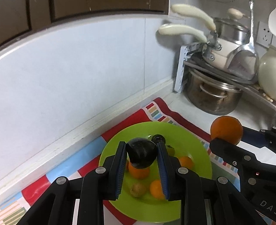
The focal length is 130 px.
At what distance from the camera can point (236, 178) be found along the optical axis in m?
0.21

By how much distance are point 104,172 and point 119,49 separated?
0.23 metres

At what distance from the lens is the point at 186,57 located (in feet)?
1.15

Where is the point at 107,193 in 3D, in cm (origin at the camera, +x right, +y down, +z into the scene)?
(-1.8, 4.7, 6.5)

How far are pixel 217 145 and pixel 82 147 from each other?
0.25 m

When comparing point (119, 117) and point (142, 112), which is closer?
point (119, 117)

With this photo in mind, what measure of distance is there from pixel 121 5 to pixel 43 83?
0.809 feet

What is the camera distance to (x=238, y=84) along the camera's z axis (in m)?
0.26

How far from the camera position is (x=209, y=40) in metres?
0.30

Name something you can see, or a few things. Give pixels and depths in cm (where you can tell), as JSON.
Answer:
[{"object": "steel pot", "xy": [214, 99]}, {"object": "steel spatula", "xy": [249, 50]}, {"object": "cloth", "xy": [39, 185], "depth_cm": 19.0}, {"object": "brownish fruit", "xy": [138, 189], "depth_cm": 19.4}, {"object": "green plate", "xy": [195, 138], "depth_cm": 27.8}, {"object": "pale blue tiled wall", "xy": [67, 68], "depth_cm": 18.3}]

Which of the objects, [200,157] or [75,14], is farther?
[200,157]

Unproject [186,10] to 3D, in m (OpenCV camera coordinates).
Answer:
(0.100, -0.214, 0.205)

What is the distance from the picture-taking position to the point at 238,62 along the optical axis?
0.811 ft

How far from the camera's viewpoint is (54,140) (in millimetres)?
223

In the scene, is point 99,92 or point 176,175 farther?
point 99,92

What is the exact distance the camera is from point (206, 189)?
62 millimetres

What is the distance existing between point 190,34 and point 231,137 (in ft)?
0.86

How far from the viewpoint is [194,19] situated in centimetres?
34.1
